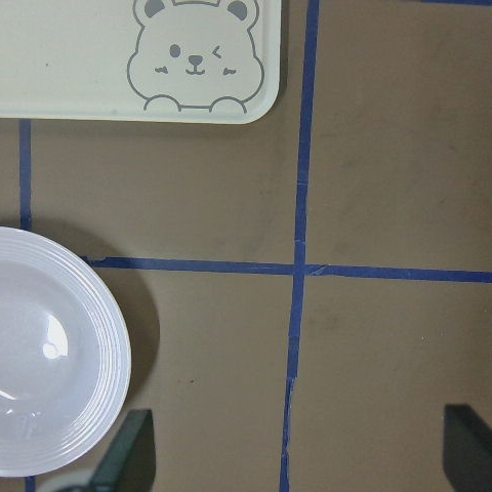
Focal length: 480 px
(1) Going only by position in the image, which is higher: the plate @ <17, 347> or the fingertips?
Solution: The plate @ <17, 347>.
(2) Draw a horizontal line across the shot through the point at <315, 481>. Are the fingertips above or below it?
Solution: Above.
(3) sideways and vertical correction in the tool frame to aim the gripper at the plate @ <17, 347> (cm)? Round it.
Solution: 23 cm to the left; 7 cm down.
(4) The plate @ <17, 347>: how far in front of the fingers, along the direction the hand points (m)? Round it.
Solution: Approximately 0.27 m.
